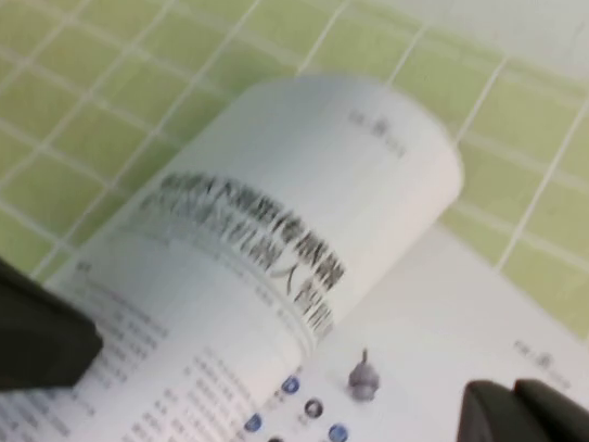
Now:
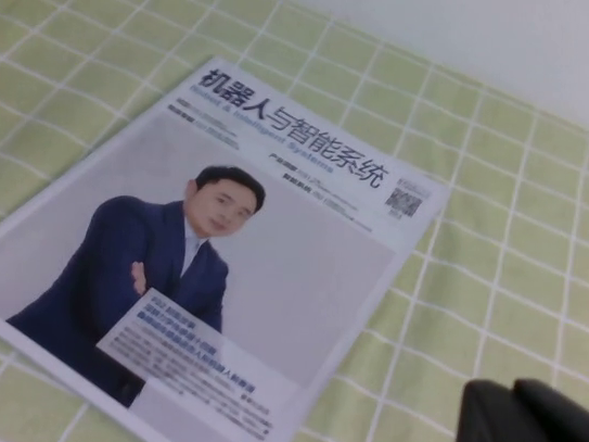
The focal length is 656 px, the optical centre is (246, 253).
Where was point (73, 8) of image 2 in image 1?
[166, 134]
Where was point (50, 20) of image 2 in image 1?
[132, 161]
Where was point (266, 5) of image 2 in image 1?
[463, 91]
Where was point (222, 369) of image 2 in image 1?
out of view
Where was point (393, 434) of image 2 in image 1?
out of view
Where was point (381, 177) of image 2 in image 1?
out of view
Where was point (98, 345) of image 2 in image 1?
out of view
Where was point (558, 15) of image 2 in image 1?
out of view
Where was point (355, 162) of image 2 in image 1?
out of view
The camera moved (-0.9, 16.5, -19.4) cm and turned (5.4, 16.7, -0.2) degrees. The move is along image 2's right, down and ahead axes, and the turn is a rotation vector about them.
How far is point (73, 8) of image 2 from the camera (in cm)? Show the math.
Match in image 1: (166, 134)
Lens distortion: small
Corrected for the turn = (166, 134) rotated by (-5.4, -16.7, 0.2) degrees = (-39, 190)
Shift in y = 190 - 8 = 182 px
Pixels from centre = 190 - 253 = -63 px
Depth = (focal length × move down - pixels from centre × move ahead) / shift = (656 × 16.5 - (-63) × (-19.4)) / 182 = (10824 - 1222.2) / 182 = 9601.8 / 182 = 52.8 cm
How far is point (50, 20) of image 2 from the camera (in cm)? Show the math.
Match in image 1: (132, 161)
Lens distortion: small
Corrected for the turn = (132, 161) rotated by (-5.4, -16.7, 0.2) degrees = (-80, 217)
Shift in y = 217 - 20 = 197 px
Pixels from centre = 217 - 253 = -36 px
Depth = (focal length × move down - pixels from centre × move ahead) / shift = (656 × 16.5 - (-36) × (-19.4)) / 197 = (10824 - 698.4) / 197 = 10125.6 / 197 = 51.4 cm
